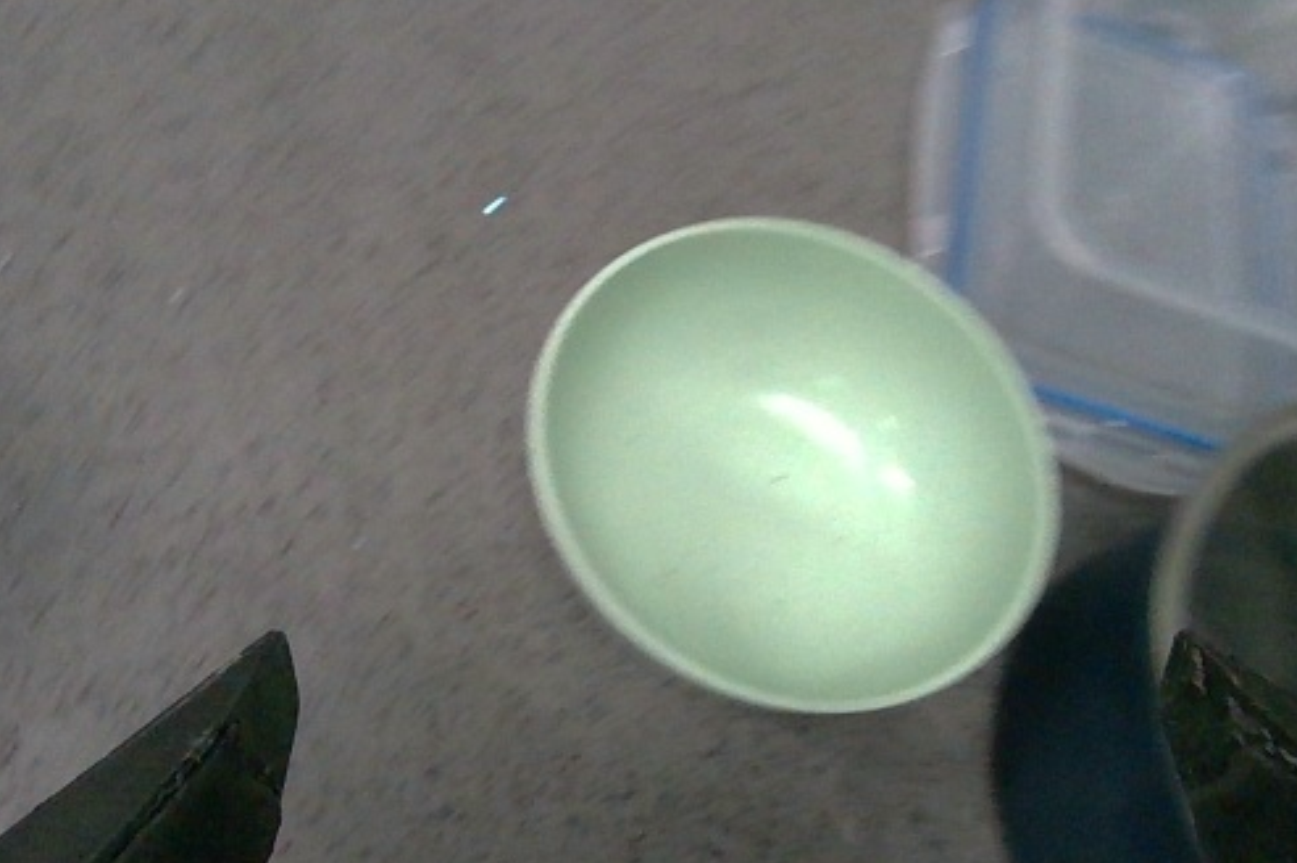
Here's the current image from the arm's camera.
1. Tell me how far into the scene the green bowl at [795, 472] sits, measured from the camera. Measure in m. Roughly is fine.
0.32
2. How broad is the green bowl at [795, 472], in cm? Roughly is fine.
13
